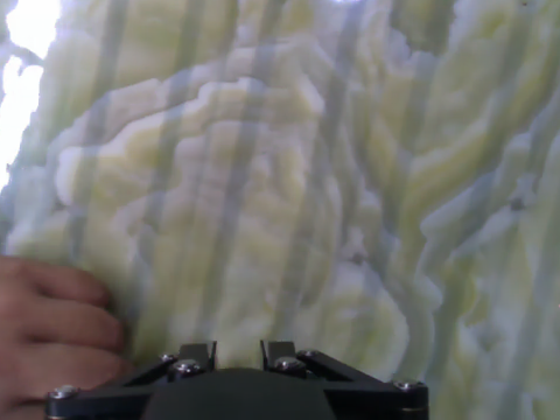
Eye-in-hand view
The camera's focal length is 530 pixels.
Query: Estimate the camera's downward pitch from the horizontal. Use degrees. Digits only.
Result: 86
